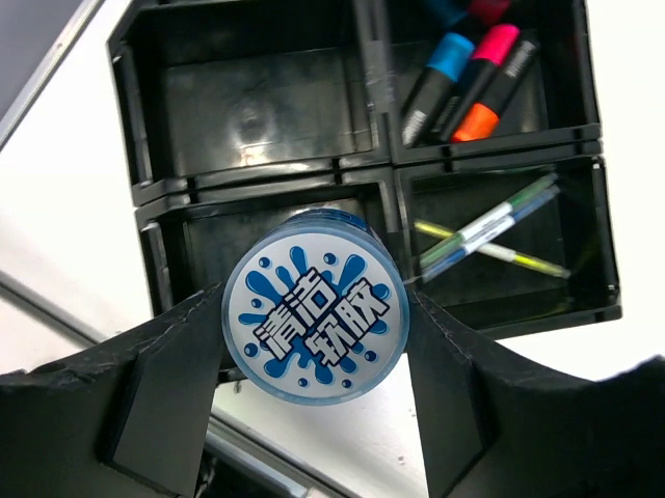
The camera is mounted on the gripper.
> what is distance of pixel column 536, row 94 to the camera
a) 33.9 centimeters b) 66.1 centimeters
a
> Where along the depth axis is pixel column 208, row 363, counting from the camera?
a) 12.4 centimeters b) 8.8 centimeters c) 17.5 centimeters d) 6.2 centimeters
a
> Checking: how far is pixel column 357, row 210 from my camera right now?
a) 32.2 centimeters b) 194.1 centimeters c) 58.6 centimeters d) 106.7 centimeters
a
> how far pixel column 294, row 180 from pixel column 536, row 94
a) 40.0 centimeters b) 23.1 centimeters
b
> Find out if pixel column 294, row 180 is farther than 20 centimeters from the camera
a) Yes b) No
a
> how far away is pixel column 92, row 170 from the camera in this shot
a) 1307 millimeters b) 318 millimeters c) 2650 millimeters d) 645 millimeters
b
